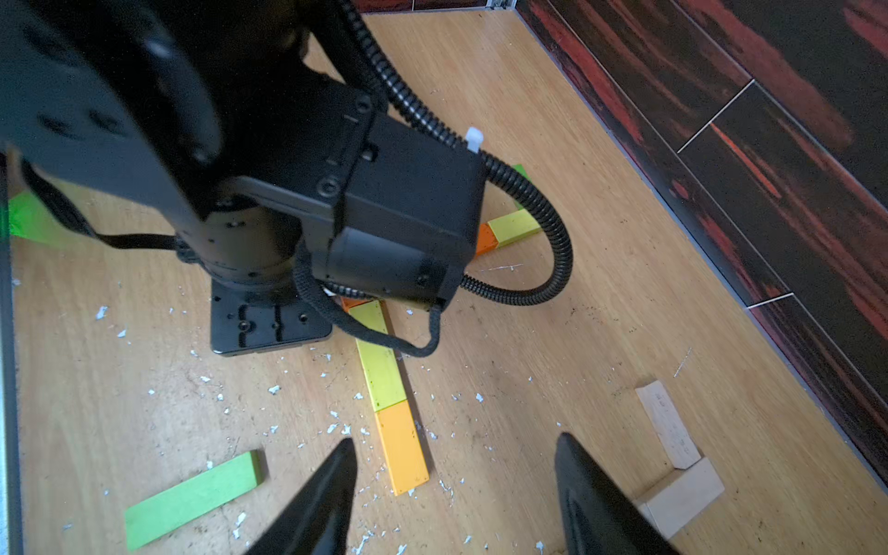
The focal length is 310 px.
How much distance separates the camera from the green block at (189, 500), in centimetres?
Around 21.5 centimetres.

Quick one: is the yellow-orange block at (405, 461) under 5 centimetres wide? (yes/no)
Yes.

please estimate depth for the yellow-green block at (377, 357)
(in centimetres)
Around 27.9 centimetres.

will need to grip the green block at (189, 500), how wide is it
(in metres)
Around 0.025 metres.

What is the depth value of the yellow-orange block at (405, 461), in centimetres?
Around 25.1 centimetres.

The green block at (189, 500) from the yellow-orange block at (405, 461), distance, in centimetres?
Around 15.0 centimetres.

